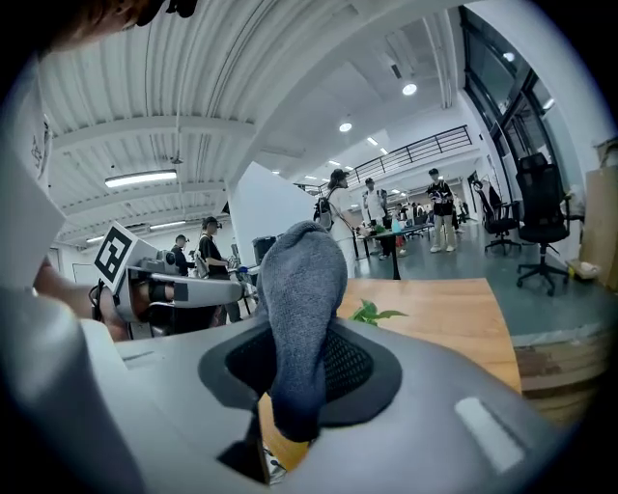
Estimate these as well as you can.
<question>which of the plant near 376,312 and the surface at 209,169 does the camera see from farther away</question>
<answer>the surface at 209,169</answer>
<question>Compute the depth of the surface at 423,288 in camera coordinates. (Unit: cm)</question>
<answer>roughly 68.1 centimeters</answer>
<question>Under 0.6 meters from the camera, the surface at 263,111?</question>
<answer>no</answer>
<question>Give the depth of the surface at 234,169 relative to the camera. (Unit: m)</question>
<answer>roughly 2.424 meters</answer>
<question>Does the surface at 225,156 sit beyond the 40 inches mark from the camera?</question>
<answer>yes</answer>
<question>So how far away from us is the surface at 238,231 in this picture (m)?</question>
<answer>roughly 3.113 meters</answer>
